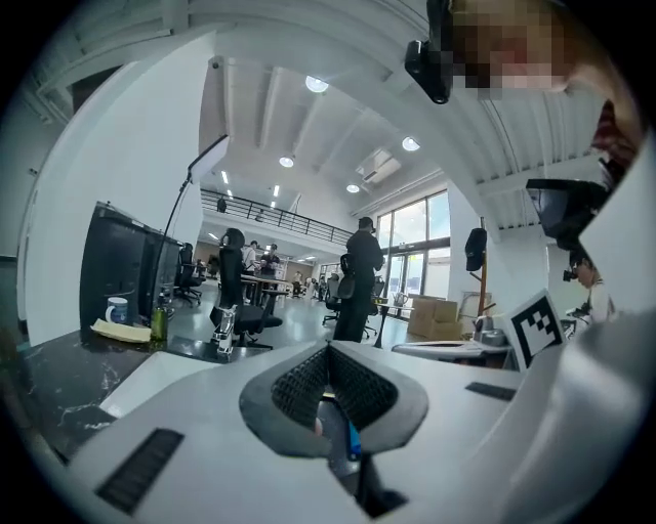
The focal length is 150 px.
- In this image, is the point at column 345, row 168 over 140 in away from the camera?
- yes
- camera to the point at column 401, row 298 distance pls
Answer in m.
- about 2.299 m
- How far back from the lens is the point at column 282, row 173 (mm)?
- about 6130 mm
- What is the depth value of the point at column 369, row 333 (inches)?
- about 118.5 in
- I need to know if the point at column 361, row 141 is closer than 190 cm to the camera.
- no
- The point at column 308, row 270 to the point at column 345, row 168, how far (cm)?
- about 503.3 cm
